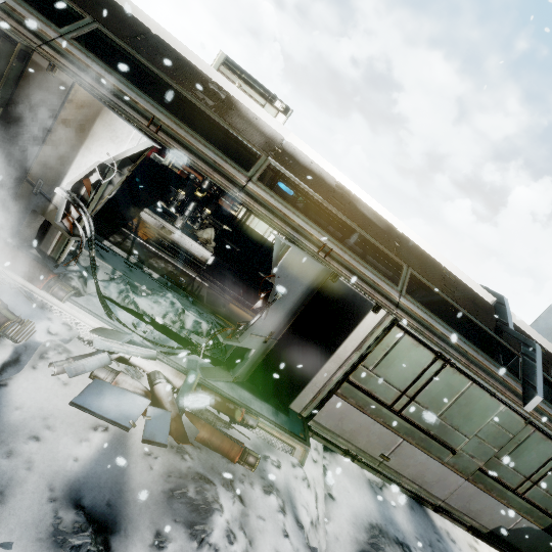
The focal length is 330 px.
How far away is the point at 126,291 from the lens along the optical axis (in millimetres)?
5958

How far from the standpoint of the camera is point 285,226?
577 centimetres

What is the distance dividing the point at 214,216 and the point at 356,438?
1007 cm

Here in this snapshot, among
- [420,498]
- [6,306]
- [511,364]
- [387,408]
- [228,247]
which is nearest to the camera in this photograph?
[6,306]

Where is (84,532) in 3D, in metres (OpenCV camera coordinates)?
(-1.67, 2.23, 2.83)

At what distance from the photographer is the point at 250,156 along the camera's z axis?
11365 millimetres

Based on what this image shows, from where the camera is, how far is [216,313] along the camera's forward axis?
29.7 ft

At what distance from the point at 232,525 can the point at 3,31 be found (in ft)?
23.2

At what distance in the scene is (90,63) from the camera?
17.4 feet

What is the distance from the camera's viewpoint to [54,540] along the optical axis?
2753mm

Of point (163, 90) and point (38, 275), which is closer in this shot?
point (38, 275)

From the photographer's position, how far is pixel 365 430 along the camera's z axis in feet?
21.1

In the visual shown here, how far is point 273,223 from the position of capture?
5682 millimetres

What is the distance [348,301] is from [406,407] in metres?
2.49

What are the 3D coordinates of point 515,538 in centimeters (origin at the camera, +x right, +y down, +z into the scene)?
(545, 596, 720)

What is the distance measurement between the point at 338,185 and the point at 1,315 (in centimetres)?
687

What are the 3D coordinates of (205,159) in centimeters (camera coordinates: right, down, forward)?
(-117, -195, 558)

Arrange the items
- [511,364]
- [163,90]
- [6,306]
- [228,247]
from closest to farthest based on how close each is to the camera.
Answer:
1. [6,306]
2. [511,364]
3. [163,90]
4. [228,247]

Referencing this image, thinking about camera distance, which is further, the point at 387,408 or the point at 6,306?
the point at 387,408

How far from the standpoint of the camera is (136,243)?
31.9ft

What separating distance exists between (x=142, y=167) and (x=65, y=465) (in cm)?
1384

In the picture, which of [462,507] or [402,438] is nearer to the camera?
[402,438]

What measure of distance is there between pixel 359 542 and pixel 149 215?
1088 centimetres
